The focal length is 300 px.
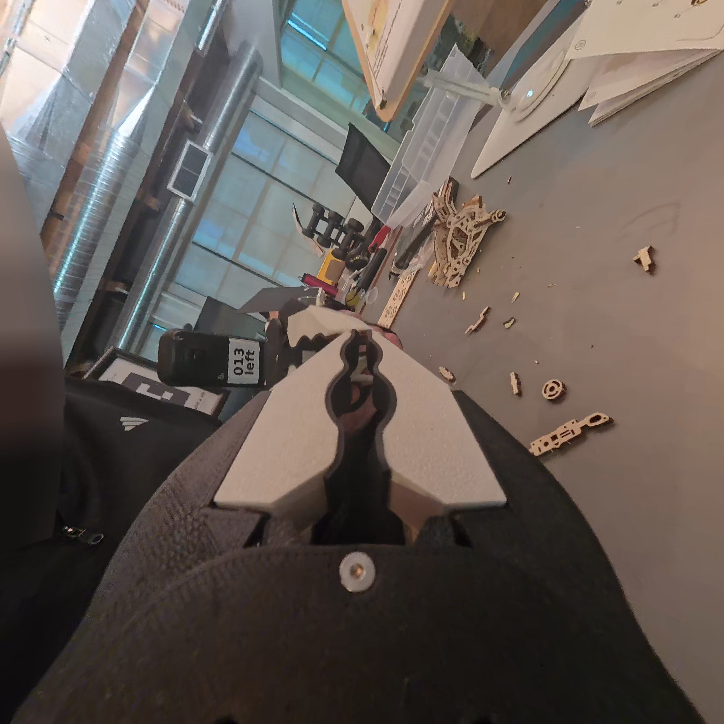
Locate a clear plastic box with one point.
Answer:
(423, 137)

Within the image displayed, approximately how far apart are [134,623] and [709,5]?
14.79 inches

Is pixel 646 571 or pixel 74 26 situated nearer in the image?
pixel 646 571

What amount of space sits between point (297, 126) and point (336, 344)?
242.54 inches

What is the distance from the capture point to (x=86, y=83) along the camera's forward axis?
7.165 ft

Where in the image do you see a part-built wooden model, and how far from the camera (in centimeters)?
(458,243), 35.9 centimeters

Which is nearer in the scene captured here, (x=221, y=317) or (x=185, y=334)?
(x=185, y=334)

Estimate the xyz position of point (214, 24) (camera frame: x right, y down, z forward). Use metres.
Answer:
(-1.481, -3.387, 3.047)

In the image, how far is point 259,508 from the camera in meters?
0.063

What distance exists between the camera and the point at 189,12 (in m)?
2.720

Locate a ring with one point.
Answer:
[553, 390]

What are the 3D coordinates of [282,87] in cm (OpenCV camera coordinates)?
(-119.9, -412.5, 456.7)

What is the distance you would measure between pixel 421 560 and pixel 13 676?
257 millimetres

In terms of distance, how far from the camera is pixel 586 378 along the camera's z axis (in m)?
0.170

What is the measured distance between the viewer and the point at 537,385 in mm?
198

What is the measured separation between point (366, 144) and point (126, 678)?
1878 millimetres

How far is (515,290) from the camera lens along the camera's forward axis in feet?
0.861

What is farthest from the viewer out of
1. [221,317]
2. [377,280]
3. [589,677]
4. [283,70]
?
[283,70]

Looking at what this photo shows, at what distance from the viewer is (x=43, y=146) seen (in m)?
2.088

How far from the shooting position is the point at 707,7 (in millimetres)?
183
